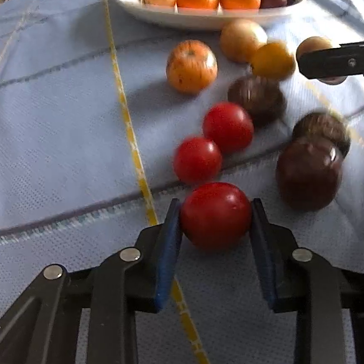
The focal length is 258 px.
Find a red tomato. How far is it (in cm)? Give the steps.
Position in the image: (216, 214)
Edges: (180, 216), (250, 216)
Apparent span = 250 - 180 = 70 px
Real span ≈ 3.0 cm
Distance from the camera = focal length * real span / apparent span = 258 * 3.0 / 70 = 11.1 cm
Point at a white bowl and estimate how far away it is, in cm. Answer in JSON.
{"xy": [210, 21], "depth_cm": 22.8}
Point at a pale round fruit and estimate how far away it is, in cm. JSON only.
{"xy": [313, 45], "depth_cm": 16.2}
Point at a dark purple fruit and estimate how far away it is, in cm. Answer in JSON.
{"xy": [308, 177], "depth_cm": 12.2}
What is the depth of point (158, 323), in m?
0.099
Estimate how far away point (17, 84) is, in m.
0.203
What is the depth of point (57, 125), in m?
0.173
